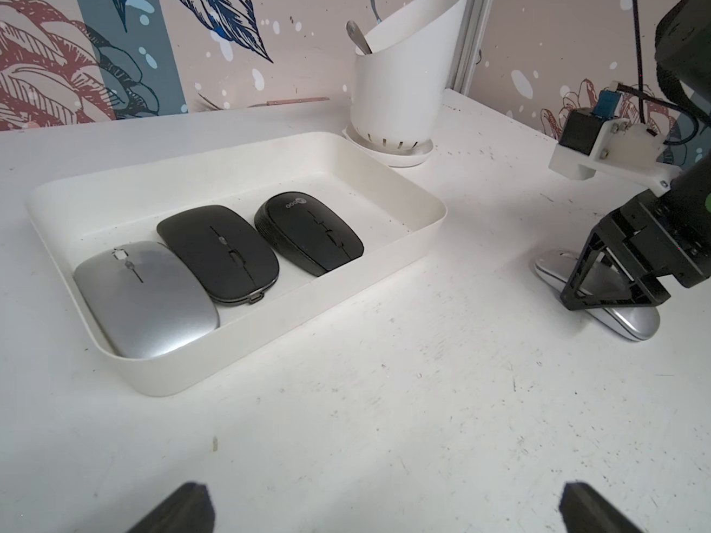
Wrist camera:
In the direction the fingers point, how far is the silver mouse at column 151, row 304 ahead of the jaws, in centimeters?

About 12.9 cm.

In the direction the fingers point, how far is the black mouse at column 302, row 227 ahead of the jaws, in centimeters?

About 22.5 cm.

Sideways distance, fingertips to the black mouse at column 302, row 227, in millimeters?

Left by 70 mm.

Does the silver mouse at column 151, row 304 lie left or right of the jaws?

Left.

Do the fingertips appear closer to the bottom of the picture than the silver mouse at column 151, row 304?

Yes.

